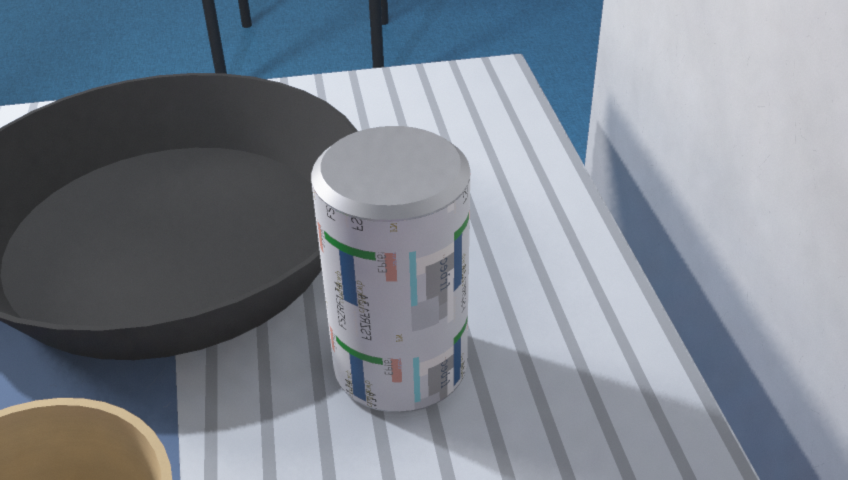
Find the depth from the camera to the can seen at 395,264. 14.3 in
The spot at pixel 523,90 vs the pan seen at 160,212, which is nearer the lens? the pan seen at 160,212
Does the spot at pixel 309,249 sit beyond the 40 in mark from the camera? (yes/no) no
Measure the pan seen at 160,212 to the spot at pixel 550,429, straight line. 10.8 in
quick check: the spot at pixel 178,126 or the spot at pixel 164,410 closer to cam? the spot at pixel 164,410
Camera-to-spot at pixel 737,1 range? 19.5 in
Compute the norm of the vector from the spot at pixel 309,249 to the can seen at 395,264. 6.3 in
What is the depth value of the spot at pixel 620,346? 18.0 in
